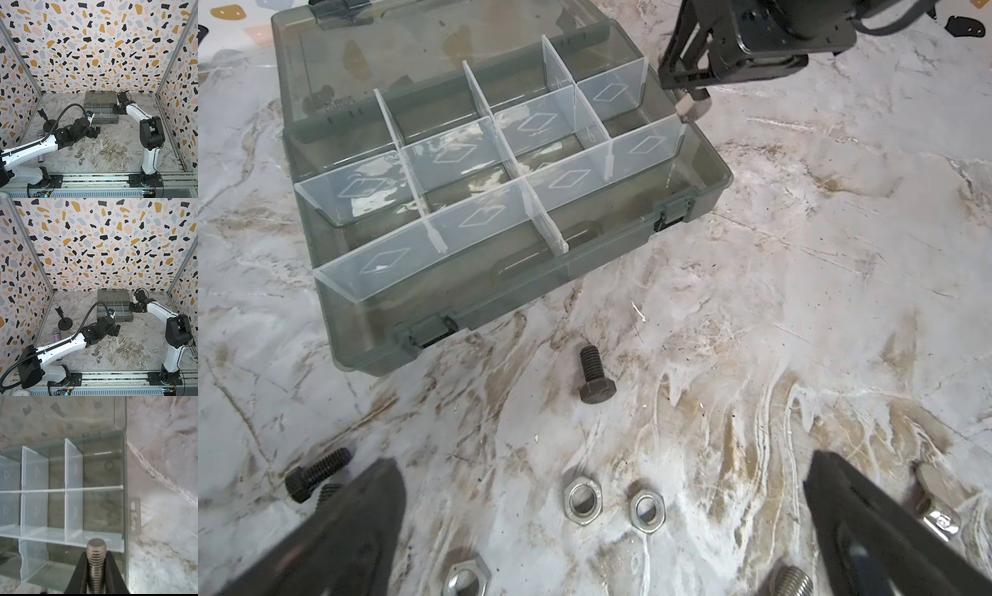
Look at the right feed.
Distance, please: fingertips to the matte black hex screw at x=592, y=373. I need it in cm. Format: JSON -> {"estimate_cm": 19.1}
